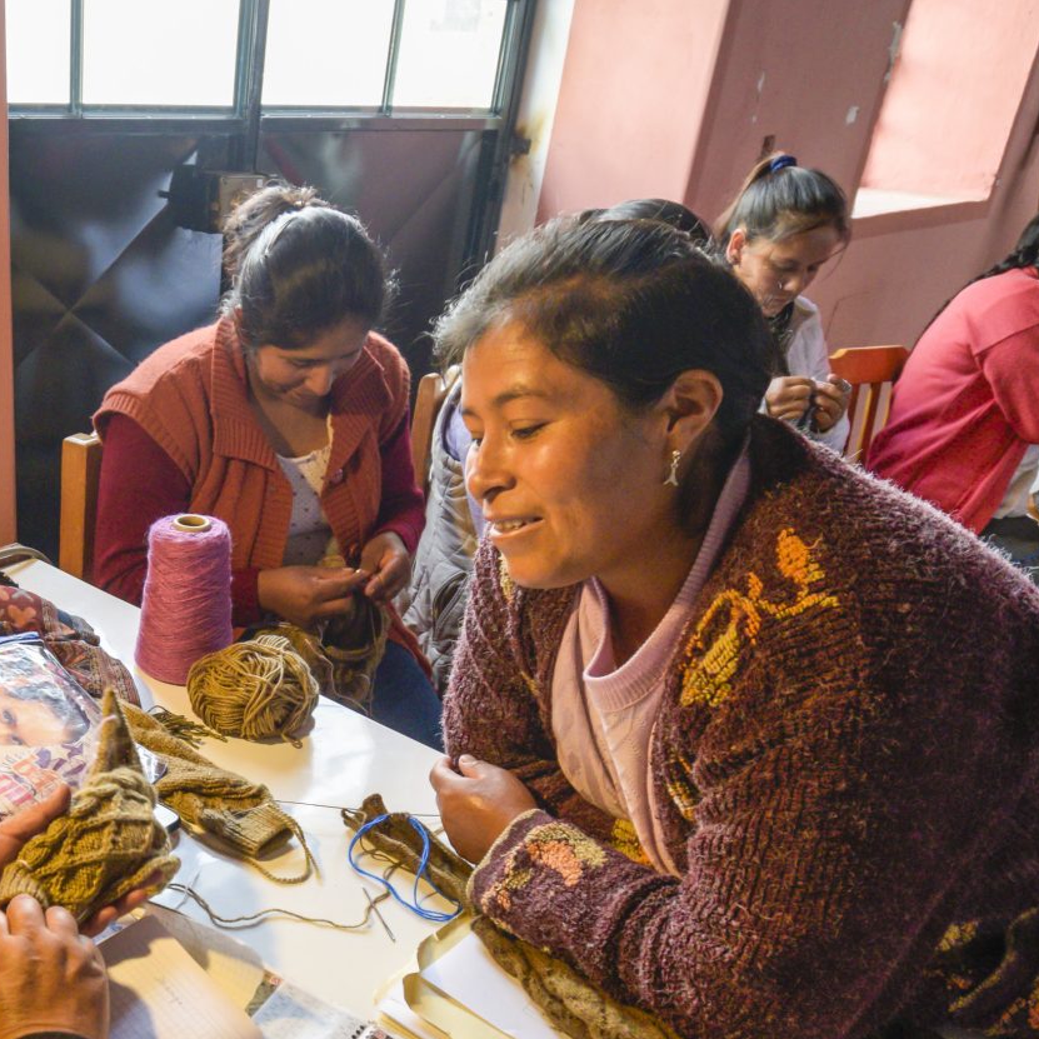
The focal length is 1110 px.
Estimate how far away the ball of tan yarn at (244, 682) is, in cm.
130.4
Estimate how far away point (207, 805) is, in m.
1.16
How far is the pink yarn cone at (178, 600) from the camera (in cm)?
135.1
